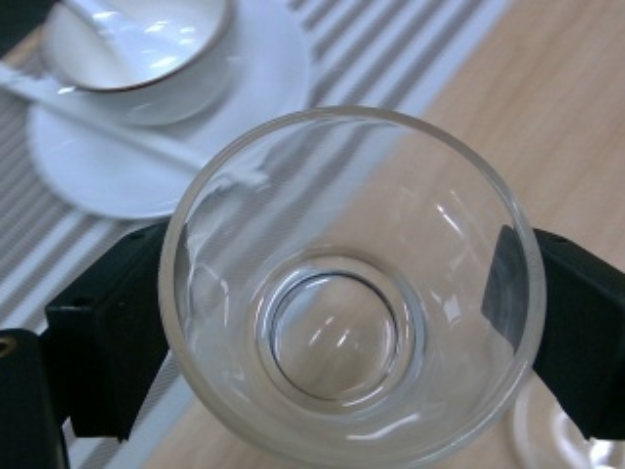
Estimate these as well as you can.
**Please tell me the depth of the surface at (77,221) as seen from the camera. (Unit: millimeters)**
277 mm

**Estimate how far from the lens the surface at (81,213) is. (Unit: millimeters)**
279 mm

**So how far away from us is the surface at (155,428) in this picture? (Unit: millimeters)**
221 mm

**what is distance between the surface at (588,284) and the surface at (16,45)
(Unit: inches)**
17.4 in

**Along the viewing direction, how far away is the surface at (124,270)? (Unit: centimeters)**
7.6 cm

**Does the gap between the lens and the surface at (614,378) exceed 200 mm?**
nope

